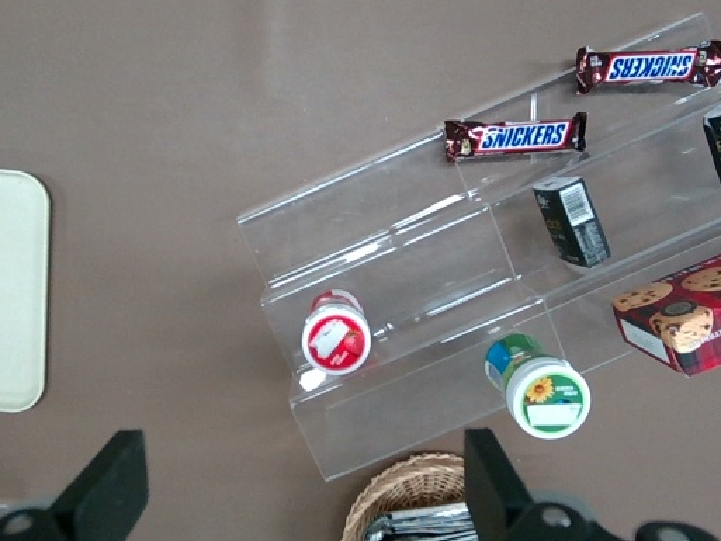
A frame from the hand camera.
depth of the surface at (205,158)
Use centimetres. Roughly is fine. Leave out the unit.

56

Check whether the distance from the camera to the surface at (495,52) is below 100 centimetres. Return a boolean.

True

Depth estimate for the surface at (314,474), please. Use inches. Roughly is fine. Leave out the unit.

25

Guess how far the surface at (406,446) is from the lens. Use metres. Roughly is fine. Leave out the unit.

0.51

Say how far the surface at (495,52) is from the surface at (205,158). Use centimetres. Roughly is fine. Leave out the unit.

31

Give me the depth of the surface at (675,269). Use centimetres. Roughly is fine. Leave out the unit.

56

